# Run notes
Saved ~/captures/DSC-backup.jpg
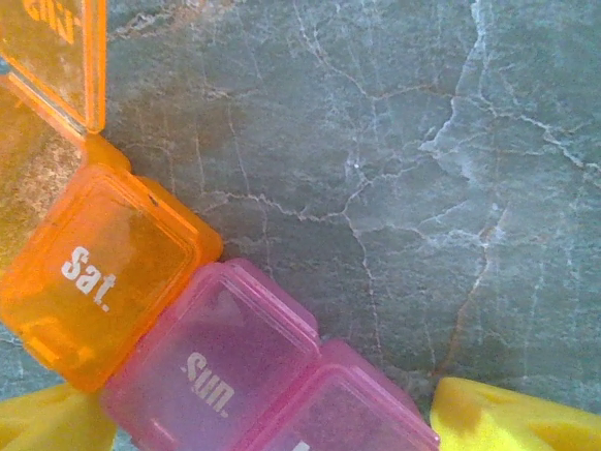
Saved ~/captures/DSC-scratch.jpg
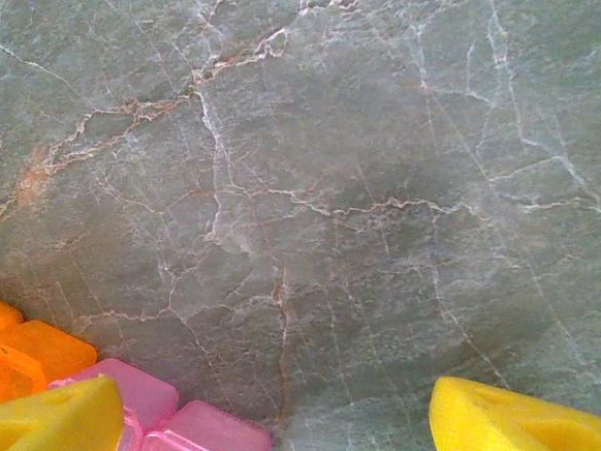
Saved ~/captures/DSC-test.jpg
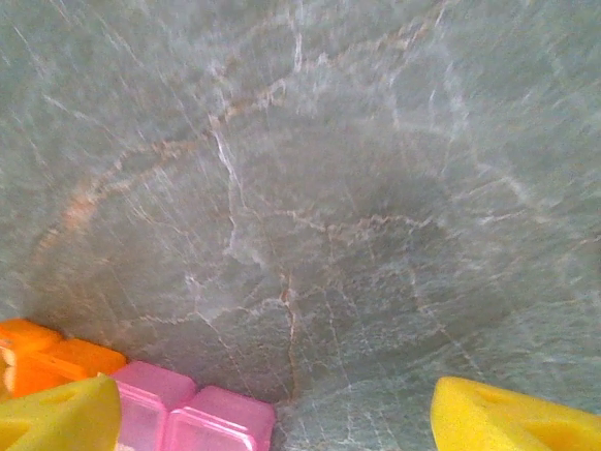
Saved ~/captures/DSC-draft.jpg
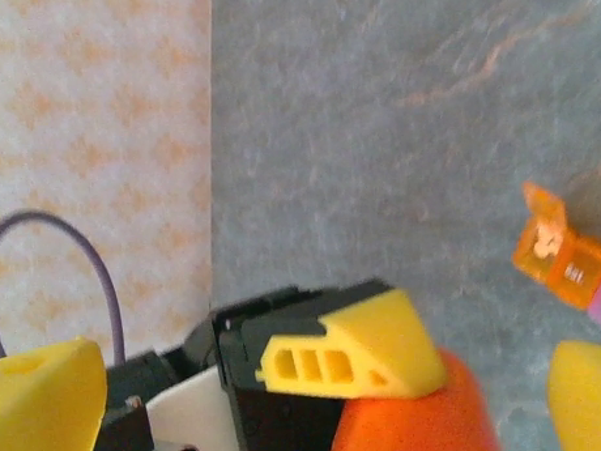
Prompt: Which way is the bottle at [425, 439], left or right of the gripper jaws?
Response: Relative to my fingers, the bottle at [425, 439] is on my right.

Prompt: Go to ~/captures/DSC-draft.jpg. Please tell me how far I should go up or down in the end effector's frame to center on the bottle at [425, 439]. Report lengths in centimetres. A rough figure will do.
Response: The vertical component of the bottle at [425, 439]'s offset from the gripper axis, in the wrist image, is 4 cm down.

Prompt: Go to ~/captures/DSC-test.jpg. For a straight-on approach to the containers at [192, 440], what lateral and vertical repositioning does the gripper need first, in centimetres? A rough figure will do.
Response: Lining the jaws up with the containers at [192, 440] requires a translation of 2 cm left and 3 cm down.

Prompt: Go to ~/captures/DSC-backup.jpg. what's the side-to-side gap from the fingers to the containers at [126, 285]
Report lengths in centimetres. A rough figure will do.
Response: Compared with the fingertips, the containers at [126, 285] sit off to the side by 3 cm left.

